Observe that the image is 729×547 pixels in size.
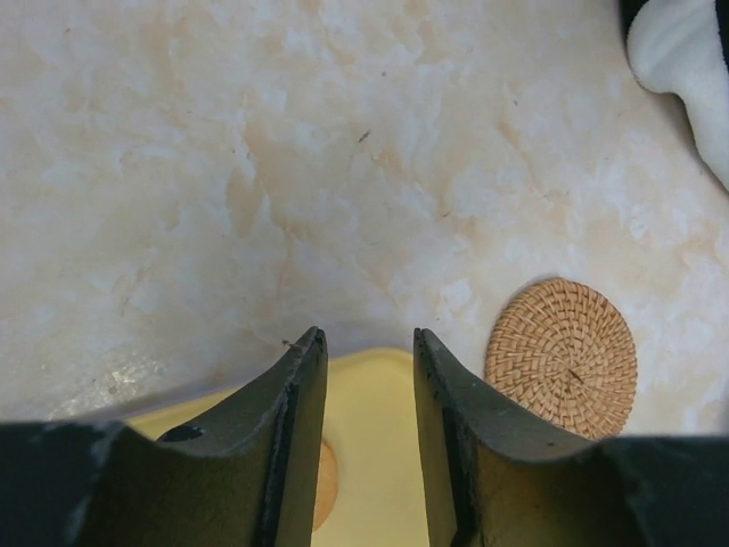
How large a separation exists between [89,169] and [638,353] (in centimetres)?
29.8

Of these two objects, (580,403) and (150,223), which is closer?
(150,223)

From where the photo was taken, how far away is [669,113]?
30.3 centimetres

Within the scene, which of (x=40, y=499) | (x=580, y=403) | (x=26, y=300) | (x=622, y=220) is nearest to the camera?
(x=40, y=499)

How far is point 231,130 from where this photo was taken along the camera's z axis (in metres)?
0.215

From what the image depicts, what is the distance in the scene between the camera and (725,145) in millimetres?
289

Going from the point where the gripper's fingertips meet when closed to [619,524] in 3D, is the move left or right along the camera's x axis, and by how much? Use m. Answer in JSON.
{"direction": "right", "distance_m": 0.016}

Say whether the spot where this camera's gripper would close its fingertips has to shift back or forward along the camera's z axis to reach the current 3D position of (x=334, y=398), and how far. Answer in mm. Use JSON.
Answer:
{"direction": "forward", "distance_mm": 69}

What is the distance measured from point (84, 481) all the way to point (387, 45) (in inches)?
9.70

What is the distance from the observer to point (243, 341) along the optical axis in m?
0.211

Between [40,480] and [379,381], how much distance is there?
0.200m

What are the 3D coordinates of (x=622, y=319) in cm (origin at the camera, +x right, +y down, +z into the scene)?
(14.6, 2.6, 27.6)

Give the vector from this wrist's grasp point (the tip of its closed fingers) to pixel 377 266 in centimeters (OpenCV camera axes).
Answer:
(0.5, -2.3, 8.5)

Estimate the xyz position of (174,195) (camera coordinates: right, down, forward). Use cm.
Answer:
(-7.9, -3.3, 20.5)

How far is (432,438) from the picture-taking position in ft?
0.325

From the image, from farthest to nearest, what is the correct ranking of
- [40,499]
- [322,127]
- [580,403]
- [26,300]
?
[580,403], [322,127], [26,300], [40,499]

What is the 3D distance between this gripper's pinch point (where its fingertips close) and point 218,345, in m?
0.087

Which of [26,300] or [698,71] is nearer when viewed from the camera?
[26,300]

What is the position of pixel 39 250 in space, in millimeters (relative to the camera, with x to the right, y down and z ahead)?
(-125, -9, 188)

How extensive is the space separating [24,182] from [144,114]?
52mm

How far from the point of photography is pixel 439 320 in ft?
0.799

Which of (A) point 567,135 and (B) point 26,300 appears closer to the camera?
(B) point 26,300

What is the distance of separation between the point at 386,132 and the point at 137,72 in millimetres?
112

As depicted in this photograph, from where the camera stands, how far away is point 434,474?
0.317 feet

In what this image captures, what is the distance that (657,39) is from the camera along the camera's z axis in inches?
10.85

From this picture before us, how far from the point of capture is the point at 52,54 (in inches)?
7.59

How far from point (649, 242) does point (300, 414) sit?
0.276 m
